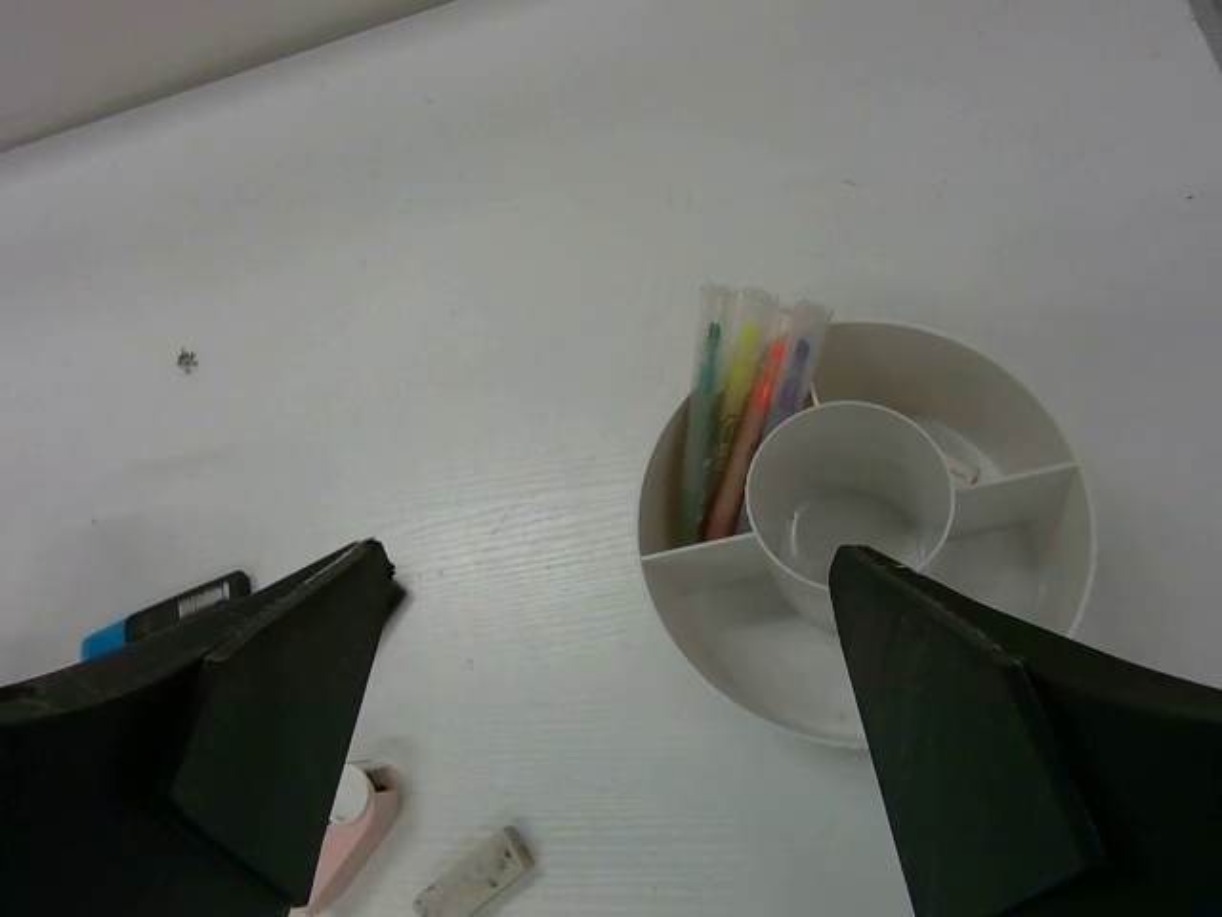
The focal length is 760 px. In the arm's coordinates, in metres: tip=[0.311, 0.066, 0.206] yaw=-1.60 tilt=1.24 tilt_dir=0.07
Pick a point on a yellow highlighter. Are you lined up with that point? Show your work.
Yellow highlighter: at (753, 342)
Where the gripper would land if lowered straight down: (740, 660)
Offset right in the picture ≈ 0.024 m
Offset up in the picture ≈ 0.097 m
Picture right, in the arm's axes = (cos(yaw), sin(yaw)) = (cos(-1.60), sin(-1.60)) = (-0.029, -1.000)
Picture up, in the arm's axes = (-sin(yaw), cos(yaw)) = (1.000, -0.029)
Move = offset right × picture right + offset up × picture up = 0.024 × (-0.029, -1.000) + 0.097 × (1.000, -0.029) = (0.096, -0.027) m
Goal = tip + move = (0.311, 0.066) + (0.096, -0.027) = (0.407, 0.039) m
Length of the move = √(0.096² + (-0.027)²) = 0.100 m
Lined up (within 0.02 m)? 0.100 ≥ 0.02, so no
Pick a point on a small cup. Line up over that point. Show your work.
Small cup: at (846, 472)
Where the gripper would land if lowered straight down: (740, 660)
Offset right in the picture ≈ 0.052 m
Offset up in the picture ≈ 0.066 m
Picture right, in the arm's axes = (cos(yaw), sin(yaw)) = (cos(-1.60), sin(-1.60)) = (-0.029, -1.000)
Picture up, in the arm's axes = (-sin(yaw), cos(yaw)) = (1.000, -0.029)
Move = offset right × picture right + offset up × picture up = 0.052 × (-0.029, -1.000) + 0.066 × (1.000, -0.029) = (0.064, -0.054) m
Goal = tip + move = (0.311, 0.066) + (0.064, -0.054) = (0.375, 0.012) m
Length of the move = √(0.064² + (-0.054)²) = 0.084 m
Lined up already (within 0.02 m)? 0.084 ≥ 0.02, so no
